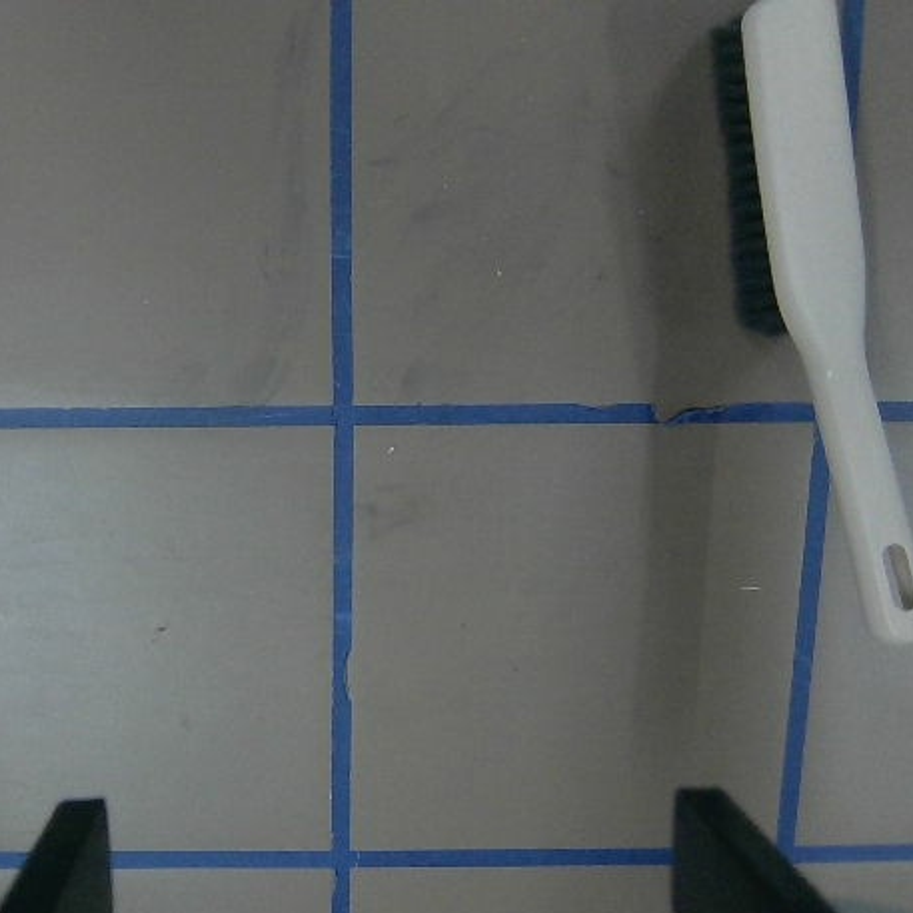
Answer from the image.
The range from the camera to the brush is 15 in.
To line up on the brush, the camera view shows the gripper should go up.
